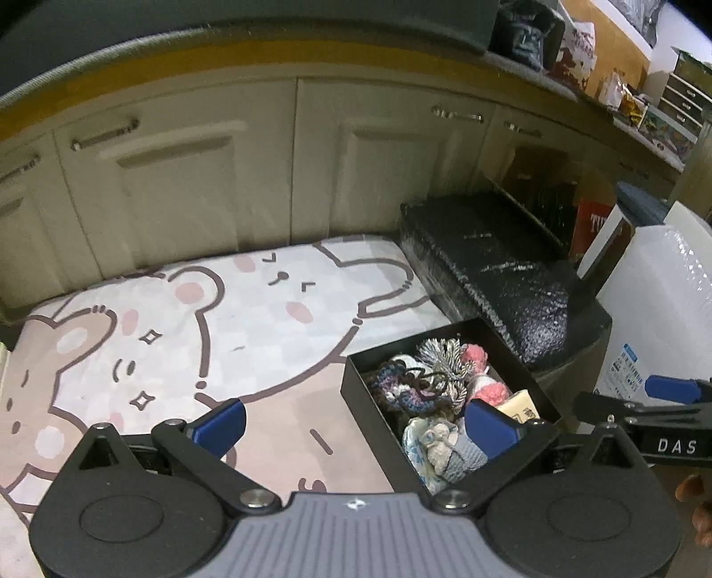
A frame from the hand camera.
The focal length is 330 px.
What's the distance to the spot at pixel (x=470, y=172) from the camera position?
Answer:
569 mm
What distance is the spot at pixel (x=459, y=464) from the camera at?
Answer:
273 mm
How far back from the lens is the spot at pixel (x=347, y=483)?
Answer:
314 mm
